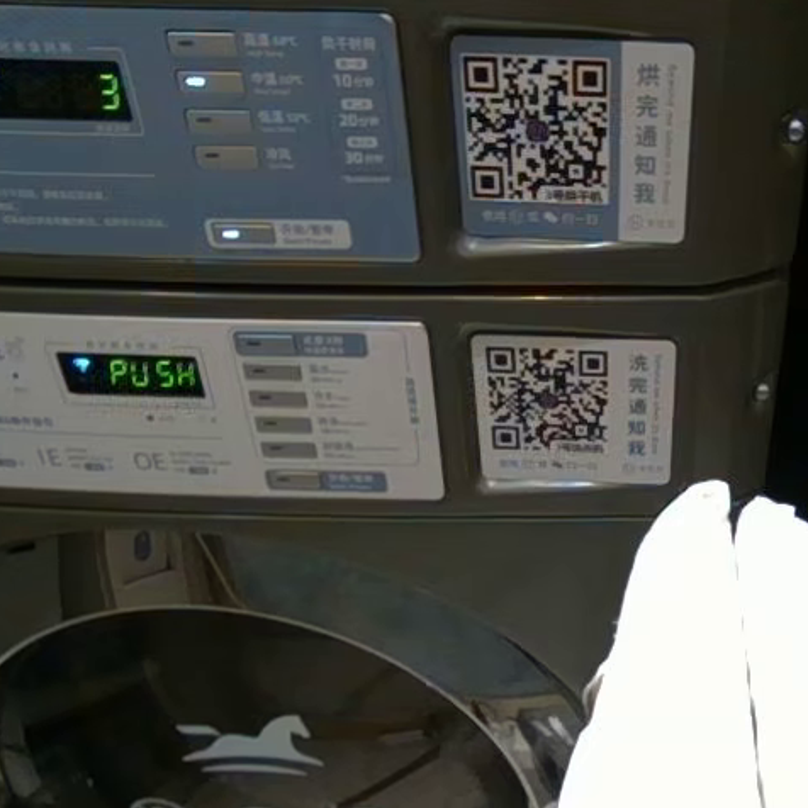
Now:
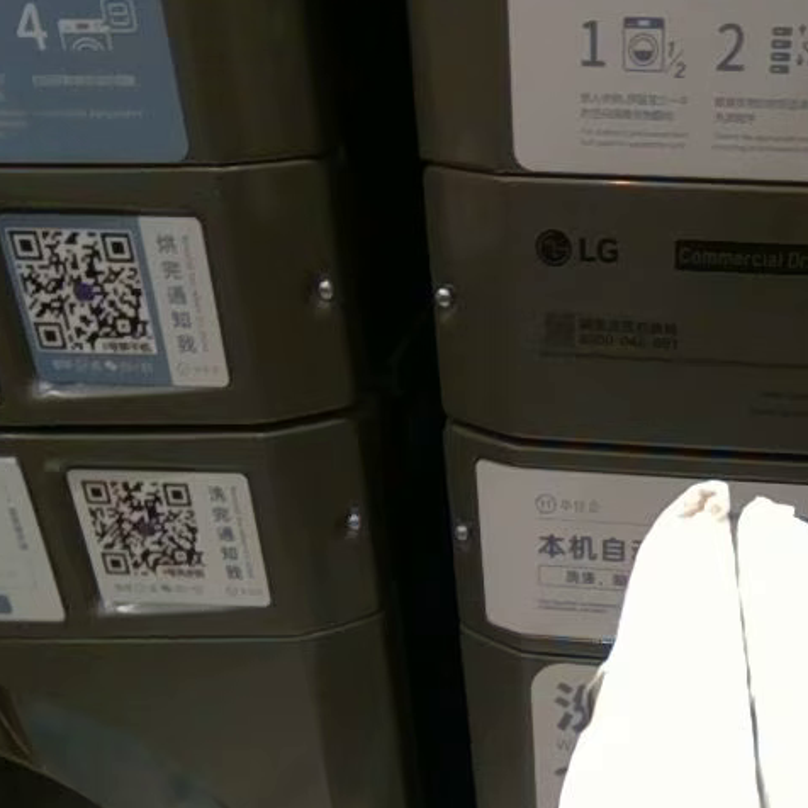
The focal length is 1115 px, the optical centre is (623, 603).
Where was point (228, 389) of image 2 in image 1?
[678, 246]
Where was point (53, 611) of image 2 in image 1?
[432, 490]
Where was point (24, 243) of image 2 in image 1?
[479, 72]
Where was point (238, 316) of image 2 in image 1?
[710, 162]
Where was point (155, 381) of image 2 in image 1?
[598, 235]
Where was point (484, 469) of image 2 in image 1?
out of view
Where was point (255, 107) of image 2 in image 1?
out of view
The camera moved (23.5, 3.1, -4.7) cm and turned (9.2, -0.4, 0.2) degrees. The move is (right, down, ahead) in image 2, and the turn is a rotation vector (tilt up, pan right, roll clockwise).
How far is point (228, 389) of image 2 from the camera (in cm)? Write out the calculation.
In image 1: (678, 246)
Lens distortion: small
Corrected for the turn = (678, 246) rotated by (-9.2, 0.4, -0.2) degrees = (683, 435)
Shift in x = 683 - 228 = 455 px
Pixels from centre = 683 - 623 = 60 px
Depth = (focal length * move right - pixels from centre * move ahead) / shift = (1115 * 23.5 - 60 * (-4.7)) / 455 = (26202.5 - (-282)) / 455 = 26484.5 / 455 = 58.2 cm
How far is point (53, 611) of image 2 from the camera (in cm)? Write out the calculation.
In image 1: (432, 490)
Lens distortion: small
Corrected for the turn = (432, 490) rotated by (-9.2, 0.4, -0.2) degrees = (441, 670)
Shift in x = 441 - 53 = 388 px
Pixels from centre = 441 - 623 = -182 px
Depth = (focal length * move right - pixels from centre * move ahead) / shift = (1115 * 23.5 - (-182) * (-4.7)) / 388 = (26202.5 - 855.4) / 388 = 25347.1 / 388 = 65.3 cm
